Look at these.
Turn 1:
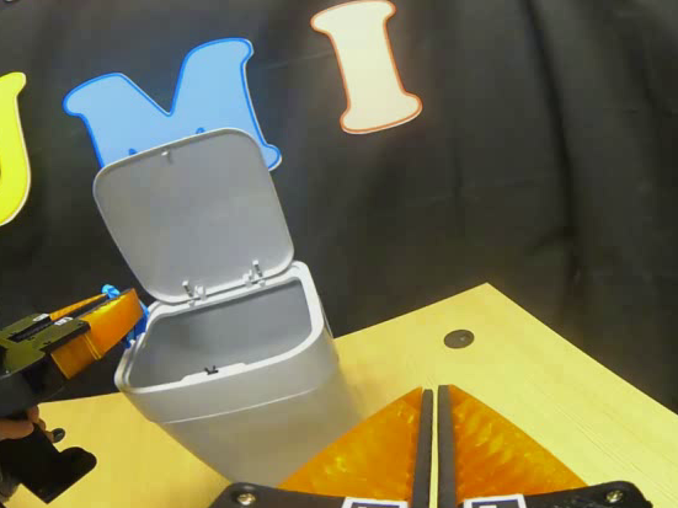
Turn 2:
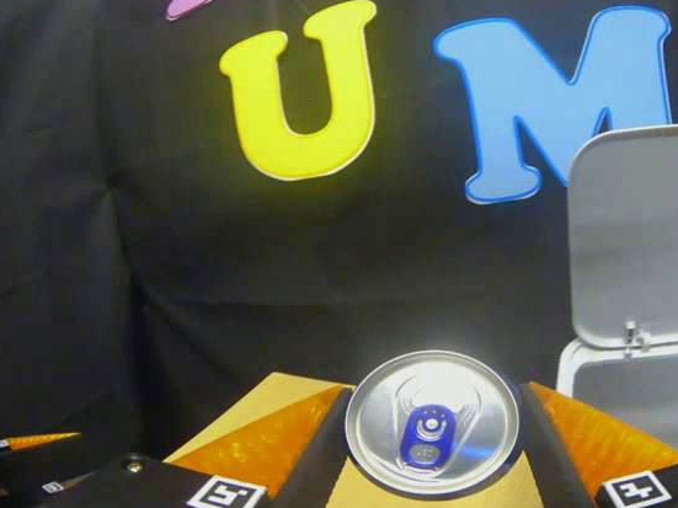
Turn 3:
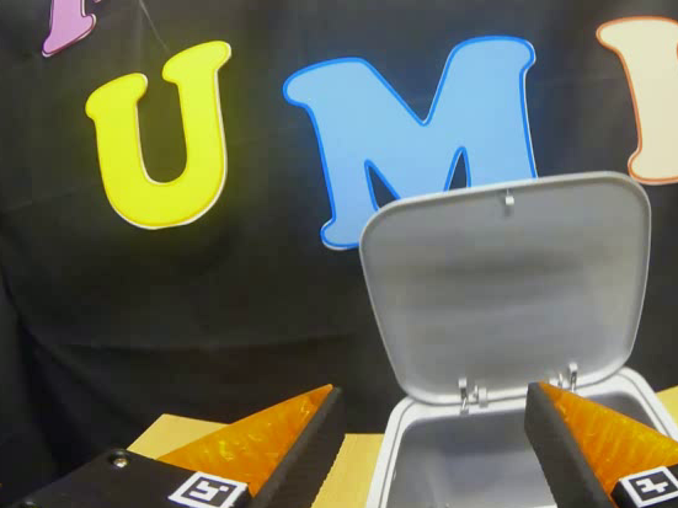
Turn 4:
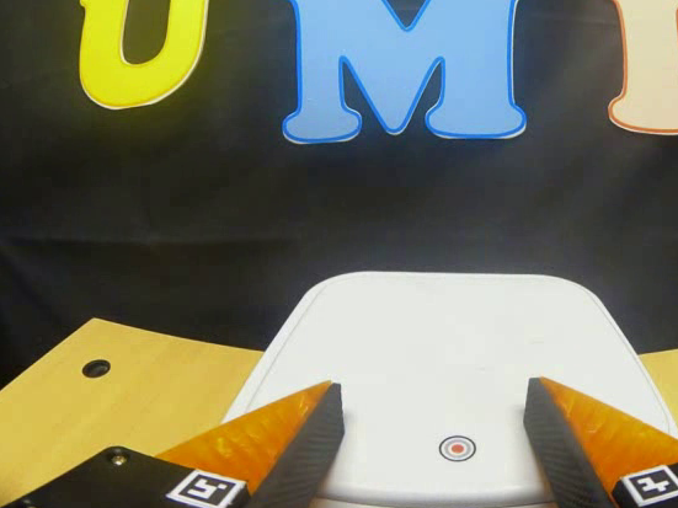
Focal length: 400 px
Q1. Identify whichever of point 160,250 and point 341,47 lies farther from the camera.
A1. point 160,250

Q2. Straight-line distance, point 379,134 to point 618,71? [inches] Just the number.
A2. 14.1

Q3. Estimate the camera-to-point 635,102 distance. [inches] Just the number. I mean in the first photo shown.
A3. 21.0

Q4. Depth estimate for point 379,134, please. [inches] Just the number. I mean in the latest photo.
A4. 19.5

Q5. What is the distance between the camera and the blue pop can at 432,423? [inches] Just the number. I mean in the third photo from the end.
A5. 4.6

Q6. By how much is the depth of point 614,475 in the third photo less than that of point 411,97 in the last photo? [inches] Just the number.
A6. 15.6

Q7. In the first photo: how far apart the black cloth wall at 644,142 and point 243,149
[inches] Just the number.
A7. 27.7

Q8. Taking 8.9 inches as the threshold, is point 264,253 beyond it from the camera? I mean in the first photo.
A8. yep

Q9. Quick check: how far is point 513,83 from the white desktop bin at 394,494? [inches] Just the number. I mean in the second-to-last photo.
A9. 21.1

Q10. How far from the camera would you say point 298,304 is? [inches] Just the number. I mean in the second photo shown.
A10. 29.3

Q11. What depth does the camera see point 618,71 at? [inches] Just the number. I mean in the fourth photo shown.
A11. 15.1

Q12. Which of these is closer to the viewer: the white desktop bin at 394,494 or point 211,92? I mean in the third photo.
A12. white desktop bin at 394,494

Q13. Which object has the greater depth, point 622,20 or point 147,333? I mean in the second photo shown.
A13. point 147,333

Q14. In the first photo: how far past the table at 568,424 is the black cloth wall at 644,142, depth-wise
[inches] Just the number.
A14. 5.4

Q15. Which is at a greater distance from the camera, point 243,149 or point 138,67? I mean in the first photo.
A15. point 138,67

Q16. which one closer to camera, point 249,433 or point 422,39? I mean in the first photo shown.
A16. point 249,433

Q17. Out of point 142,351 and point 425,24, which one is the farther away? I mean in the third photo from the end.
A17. point 142,351

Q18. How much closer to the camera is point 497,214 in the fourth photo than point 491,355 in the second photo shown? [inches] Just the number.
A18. 3.9

